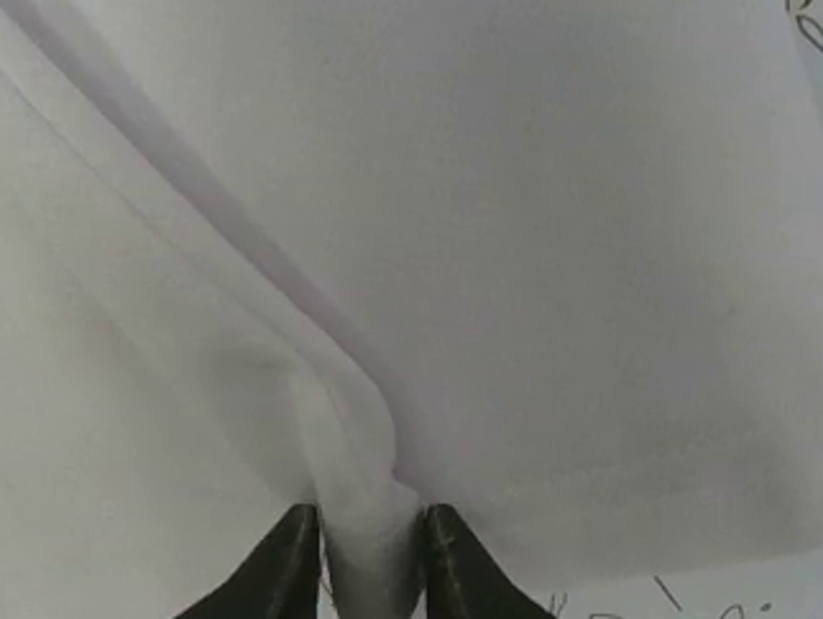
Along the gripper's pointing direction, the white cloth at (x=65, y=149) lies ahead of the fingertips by 27 millimetres.
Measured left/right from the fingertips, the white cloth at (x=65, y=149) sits 39 millimetres to the left.
